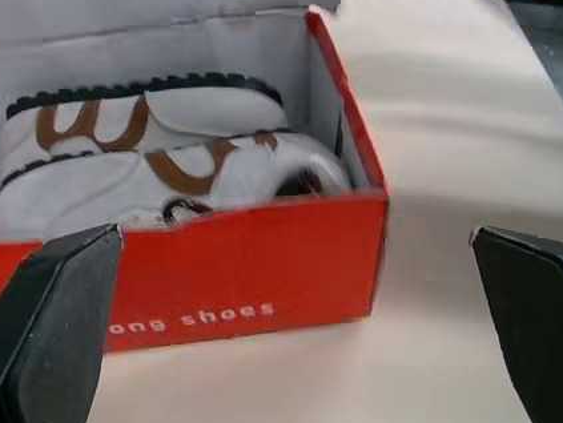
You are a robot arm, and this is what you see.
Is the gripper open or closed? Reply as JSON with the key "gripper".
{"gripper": "open"}
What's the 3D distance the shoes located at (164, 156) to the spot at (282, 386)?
~4.6in
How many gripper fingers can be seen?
Two fingers
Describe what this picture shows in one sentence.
An open red box holding a pair of white shoes with brown trim sits on a pale surface, with a dark gripper finger on either side of the view.
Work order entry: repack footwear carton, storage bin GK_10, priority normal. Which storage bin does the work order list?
GK_10
